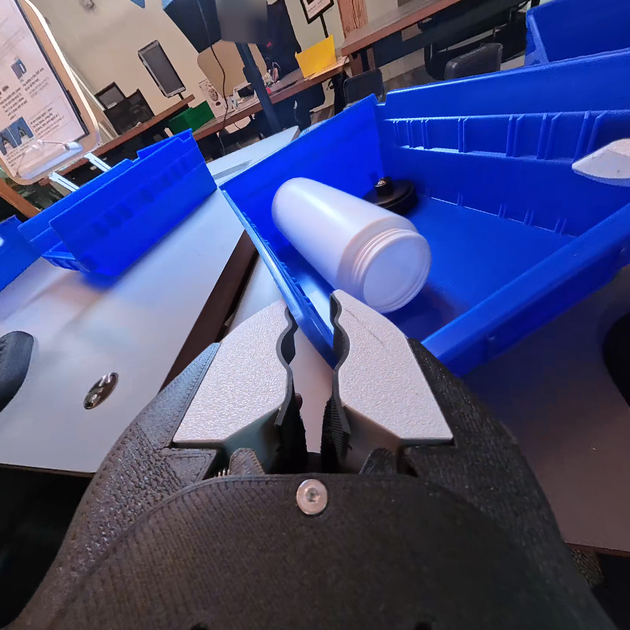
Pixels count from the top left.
The blue bin located at (511, 306) and the surface at (178, 574) are 0.137 m apart.
The black lid located at (392, 198) and the surface at (393, 29) are 1.564 m apart.
The surface at (159, 117) and the surface at (189, 310) are 2.185 m apart.
The surface at (438, 200) and the surface at (334, 63) are 1.646 m apart.
The camera sees the surface at (334, 63) at a depth of 1.404 m.
The blue bin located at (511, 306) has a depth from the camera of 0.115 m.
From where the picture was taken, the surface at (159, 117) is about 1.768 m away.
In this image, the depth of the black lid located at (392, 198) is roughly 0.292 m.
